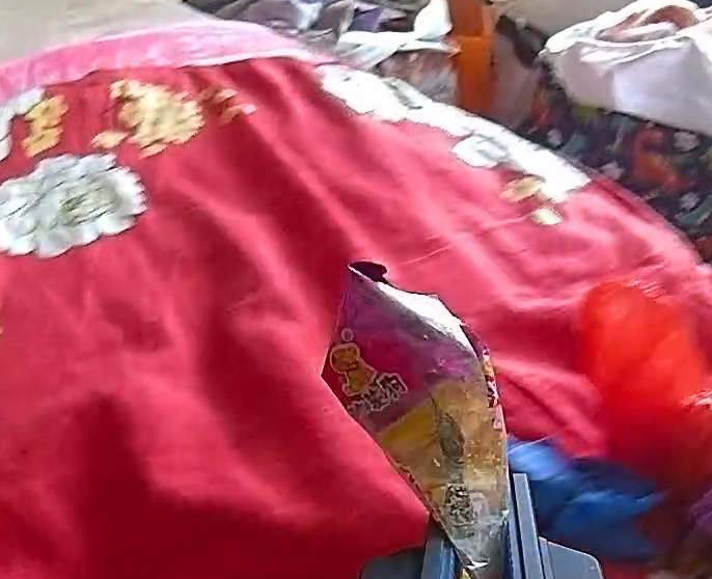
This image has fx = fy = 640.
Question: Range to point (576,81)? Use centimetres.
Answer: 112.5 centimetres

Question: Is point (191,271) nearer than 20 centimetres to the camera or not?
Answer: no

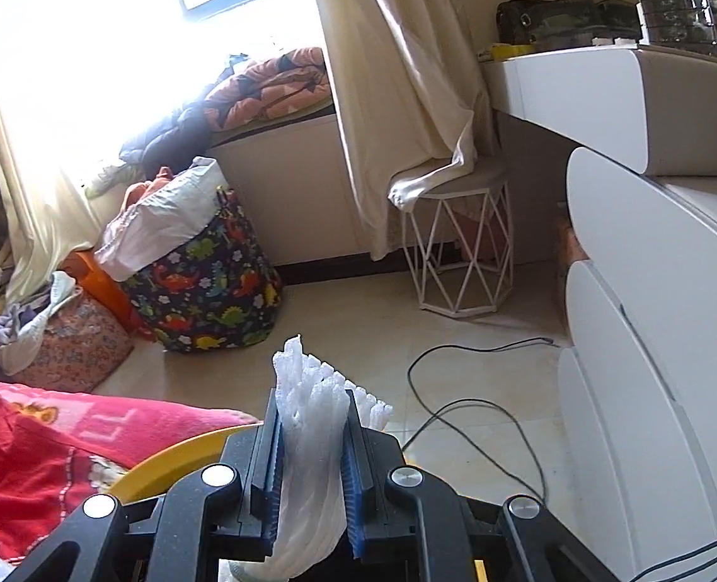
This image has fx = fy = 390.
Question: Range to point (413,62)? Use centimetres.
Answer: 87.7 centimetres

Question: Is point (157,52) nearer than 130 centimetres to the camera or not?
Answer: no

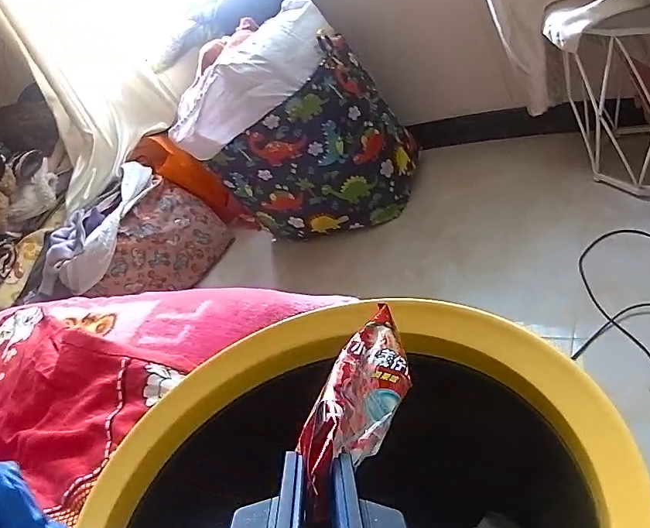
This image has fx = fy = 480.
Question: Range to point (337,36)? Use centimetres.
Answer: 115.7 centimetres

Question: Is point (38,284) nearer than 300 centimetres to the camera or not?
Answer: yes

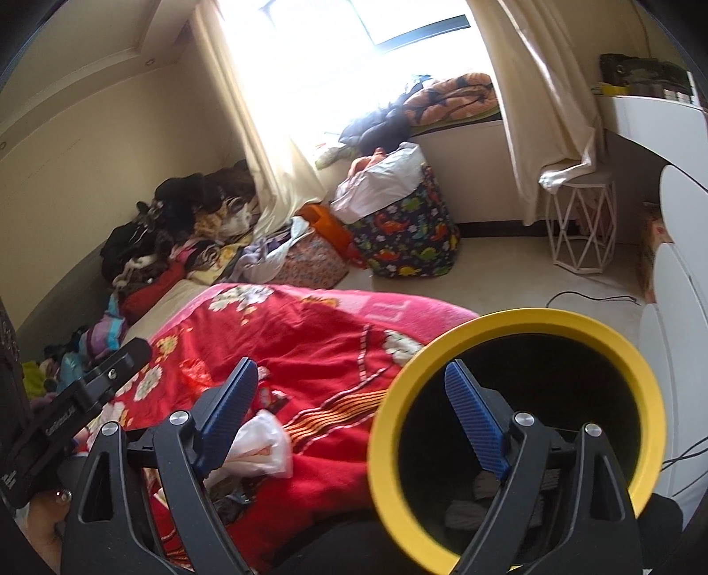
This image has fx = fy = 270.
Question: Range to point (227,122)? Use centimetres.
Answer: 177.7 centimetres

Question: Is point (287,492) nearer than 10 centimetres to the camera or not?
Answer: no

